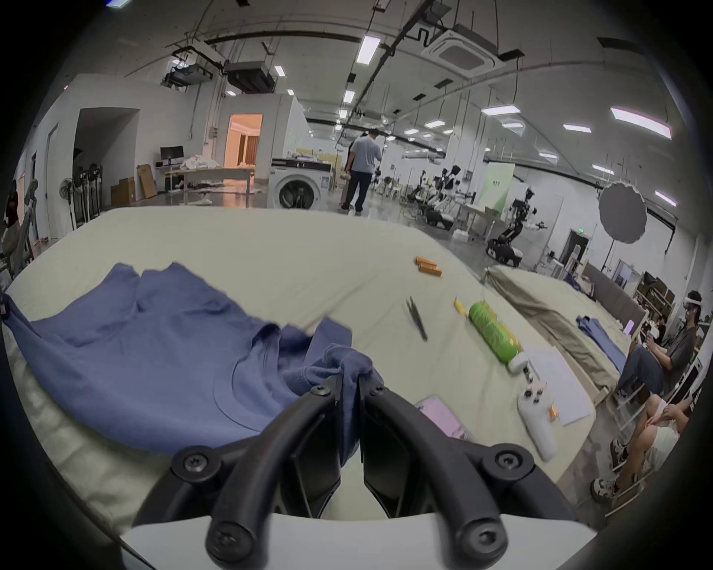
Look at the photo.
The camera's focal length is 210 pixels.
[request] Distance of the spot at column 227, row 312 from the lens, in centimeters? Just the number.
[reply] 30.8
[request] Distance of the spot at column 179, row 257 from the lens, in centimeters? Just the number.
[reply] 41.2
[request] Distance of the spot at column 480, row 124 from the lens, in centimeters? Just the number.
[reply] 479.5
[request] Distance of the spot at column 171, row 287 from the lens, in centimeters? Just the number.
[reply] 31.3
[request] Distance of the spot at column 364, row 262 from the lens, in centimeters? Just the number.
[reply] 57.6
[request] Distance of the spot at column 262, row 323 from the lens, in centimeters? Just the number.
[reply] 29.3
